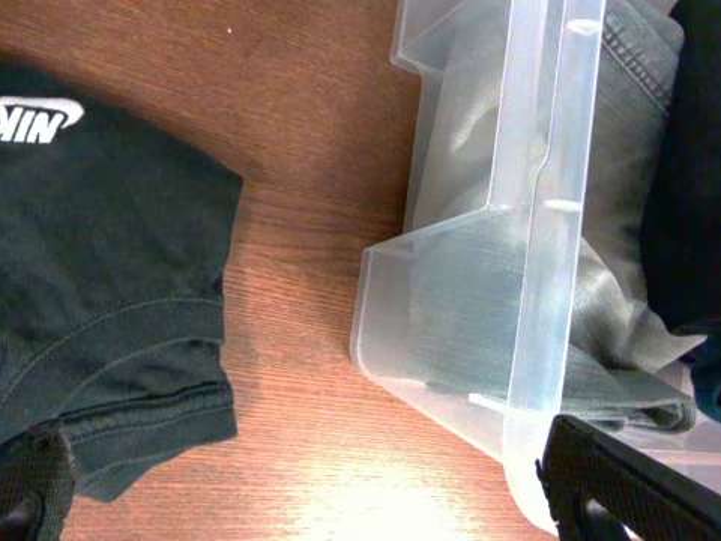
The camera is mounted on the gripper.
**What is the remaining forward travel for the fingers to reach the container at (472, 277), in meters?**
0.079m

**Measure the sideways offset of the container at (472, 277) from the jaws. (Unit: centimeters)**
5.5cm to the right

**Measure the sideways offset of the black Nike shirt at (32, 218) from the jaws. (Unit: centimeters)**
10.1cm to the left

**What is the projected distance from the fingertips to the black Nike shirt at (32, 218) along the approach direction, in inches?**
3.8in

